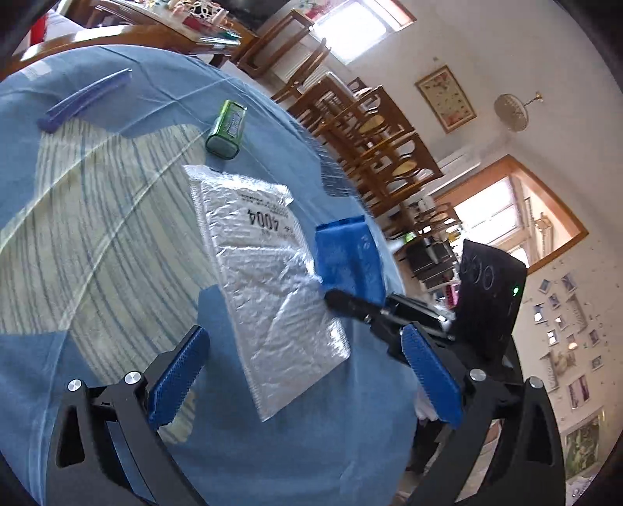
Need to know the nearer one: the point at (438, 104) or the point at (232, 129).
the point at (232, 129)
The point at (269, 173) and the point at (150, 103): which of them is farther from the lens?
the point at (269, 173)
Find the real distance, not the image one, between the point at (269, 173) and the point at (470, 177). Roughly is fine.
434 cm
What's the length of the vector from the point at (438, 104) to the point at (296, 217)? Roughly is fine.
404 cm
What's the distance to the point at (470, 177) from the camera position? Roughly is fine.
324 cm
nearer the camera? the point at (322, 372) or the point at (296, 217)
the point at (322, 372)
